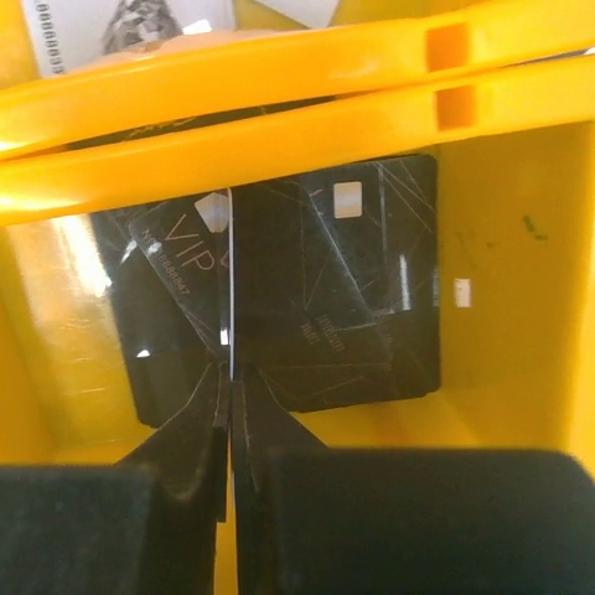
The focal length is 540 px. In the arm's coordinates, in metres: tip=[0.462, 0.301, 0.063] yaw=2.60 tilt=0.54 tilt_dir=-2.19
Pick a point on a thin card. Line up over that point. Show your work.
Thin card: at (229, 285)
Spot straight below the gripper: (210, 323)
Offset right in the picture ≈ 0.006 m
Offset up in the picture ≈ 0.013 m
Picture right, in the arm's axes = (cos(yaw), sin(yaw)) = (cos(2.60), sin(2.60)) = (-0.857, 0.516)
Picture up, in the arm's axes = (-sin(yaw), cos(yaw)) = (-0.516, -0.857)
Move = offset right × picture right + offset up × picture up = 0.006 × (-0.857, 0.516) + 0.013 × (-0.516, -0.857) = (-0.012, -0.008) m
New position = tip + move = (0.462, 0.301) + (-0.012, -0.008) = (0.450, 0.293) m
Length of the move = √((-0.012)² + (-0.008)²) = 0.014 m
Lined up before the move (within 0.02 m)? 0.014 < 0.02, so yes
